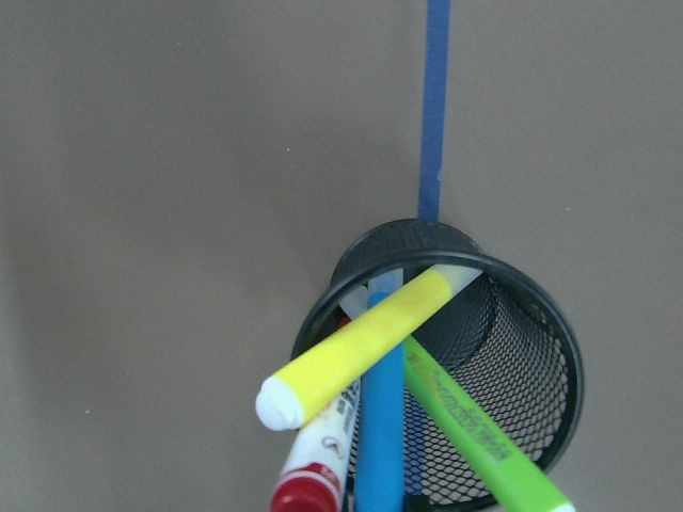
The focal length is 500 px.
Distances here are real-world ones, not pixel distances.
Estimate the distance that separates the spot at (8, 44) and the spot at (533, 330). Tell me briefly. 26.4 centimetres
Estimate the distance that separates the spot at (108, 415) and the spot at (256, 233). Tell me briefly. 13.3 centimetres
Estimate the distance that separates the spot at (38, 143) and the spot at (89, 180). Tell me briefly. 3.0 centimetres
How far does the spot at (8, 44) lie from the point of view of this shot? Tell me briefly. 23.2 centimetres from the camera.
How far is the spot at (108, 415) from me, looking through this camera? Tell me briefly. Roughly 27.0 centimetres.
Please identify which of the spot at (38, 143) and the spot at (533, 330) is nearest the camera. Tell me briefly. It's the spot at (533, 330).
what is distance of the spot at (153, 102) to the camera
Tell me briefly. Approximately 23.2 centimetres.
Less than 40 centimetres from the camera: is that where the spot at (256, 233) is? Yes.
